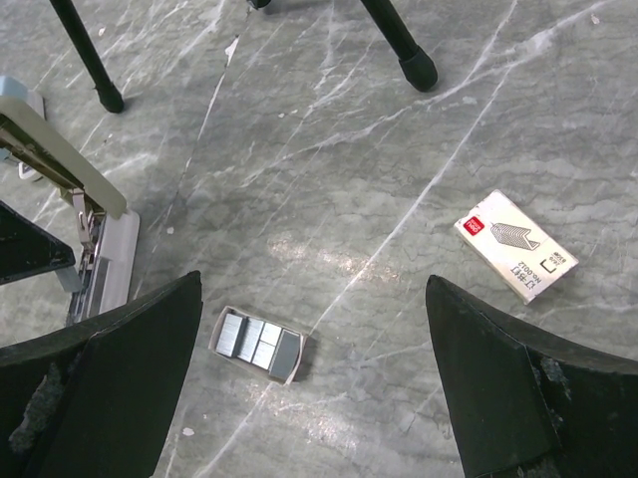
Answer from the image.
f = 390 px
more remote of point (x=571, y=432) and point (x=557, y=101) - point (x=557, y=101)
more remote of point (x=356, y=463) and point (x=229, y=336) - point (x=229, y=336)
point (x=302, y=248) distance from lens - 26 centimeters
viewer distance to point (x=33, y=114) - 23 centimeters
